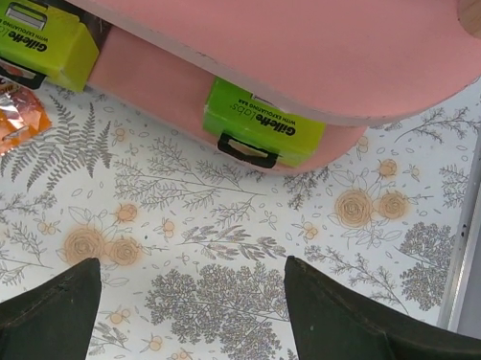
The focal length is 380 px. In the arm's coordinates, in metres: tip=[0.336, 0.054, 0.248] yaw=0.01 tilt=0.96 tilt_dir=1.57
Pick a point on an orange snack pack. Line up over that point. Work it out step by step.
Orange snack pack: pixel (7, 114)
Spot straight below the gripper: (191, 258)
Error right in the picture ≈ -0.187 m
Error up in the picture ≈ 0.142 m
Picture right, in the arm's axes = (cos(yaw), sin(yaw)) = (cos(0.01), sin(0.01)) = (1.000, 0.010)
Picture up, in the arm's axes = (-sin(yaw), cos(yaw)) = (-0.010, 1.000)
Move = error right · picture right + error up · picture up = -0.187 · (1.000, 0.010) + 0.142 · (-0.010, 1.000) = (-0.188, 0.140) m
New position = tip + move = (0.336, 0.054) + (-0.188, 0.140) = (0.148, 0.194) m
Distance to move = √((-0.188)² + 0.140²) = 0.234 m
Lined up before moving (within 0.02 m)? 0.234 ≥ 0.02, so no
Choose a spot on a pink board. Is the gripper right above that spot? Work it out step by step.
Pink board: pixel (336, 54)
Spot straight below the gripper: (191, 258)
Error right in the picture ≈ 0.075 m
Error up in the picture ≈ 0.109 m
Picture right, in the arm's axes = (cos(yaw), sin(yaw)) = (cos(0.01), sin(0.01)) = (1.000, 0.010)
Picture up, in the arm's axes = (-sin(yaw), cos(yaw)) = (-0.010, 1.000)
Move = error right · picture right + error up · picture up = 0.075 · (1.000, 0.010) + 0.109 · (-0.010, 1.000) = (0.074, 0.110) m
New position = tip + move = (0.336, 0.054) + (0.074, 0.110) = (0.410, 0.164) m
Distance to move = √(0.074² + 0.110²) = 0.133 m
Lined up (within 0.02 m)? 0.133 ≥ 0.02, so no
